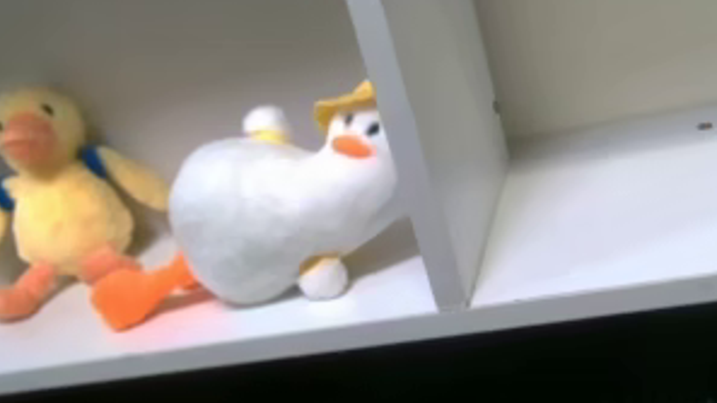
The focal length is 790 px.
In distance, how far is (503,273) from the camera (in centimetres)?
33.0

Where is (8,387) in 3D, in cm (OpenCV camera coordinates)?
(-17.0, 9.2, 40.0)

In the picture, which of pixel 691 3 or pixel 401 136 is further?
pixel 691 3

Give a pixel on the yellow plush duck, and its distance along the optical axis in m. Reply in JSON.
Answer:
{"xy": [47, 189], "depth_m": 0.477}

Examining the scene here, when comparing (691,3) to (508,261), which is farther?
(691,3)

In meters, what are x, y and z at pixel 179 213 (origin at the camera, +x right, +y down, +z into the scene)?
(-0.080, 0.007, 0.372)

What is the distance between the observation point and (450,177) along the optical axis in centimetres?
33.0

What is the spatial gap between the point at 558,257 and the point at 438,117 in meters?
0.078

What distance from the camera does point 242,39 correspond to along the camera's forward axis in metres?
0.478

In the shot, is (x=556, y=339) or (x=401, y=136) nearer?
(x=401, y=136)

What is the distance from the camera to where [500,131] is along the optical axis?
459 mm

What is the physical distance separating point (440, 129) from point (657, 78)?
191 millimetres

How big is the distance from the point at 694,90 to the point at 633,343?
0.513ft

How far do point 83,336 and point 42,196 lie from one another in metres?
0.103

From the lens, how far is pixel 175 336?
37.8 centimetres

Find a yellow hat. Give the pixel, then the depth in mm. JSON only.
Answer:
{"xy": [344, 104], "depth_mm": 363}

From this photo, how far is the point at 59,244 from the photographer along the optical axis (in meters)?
0.474

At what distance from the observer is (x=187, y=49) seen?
48.7 cm

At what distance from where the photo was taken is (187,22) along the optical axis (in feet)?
1.577
